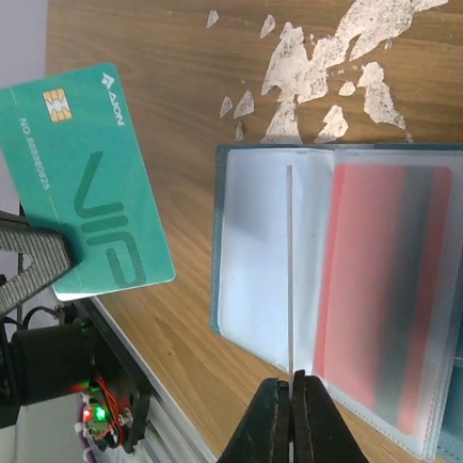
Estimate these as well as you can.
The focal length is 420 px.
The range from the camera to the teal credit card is 156 mm.
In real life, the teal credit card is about 84 mm long.
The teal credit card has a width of 53 mm.
